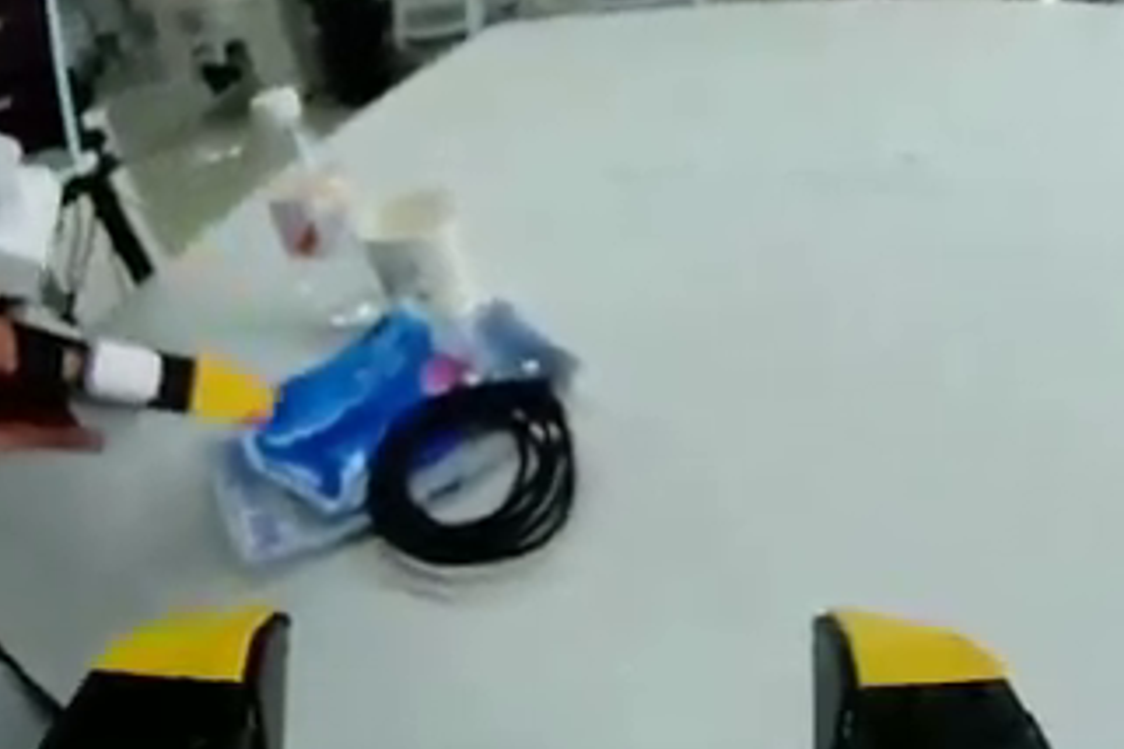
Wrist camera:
If fog creeps into the image from the top edge, which of the blue tissue pack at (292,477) or the cup is swallowed first? Answer: The cup
Which side edge of the image is the blue tissue pack close to, left or right? Answer: Left
Which direction, right or left, would a camera pan that heads toward the blue tissue pack? Answer: Left
Would turning the camera to the right make the bottle at (313,225) drift toward the edge of the frame? Answer: Yes
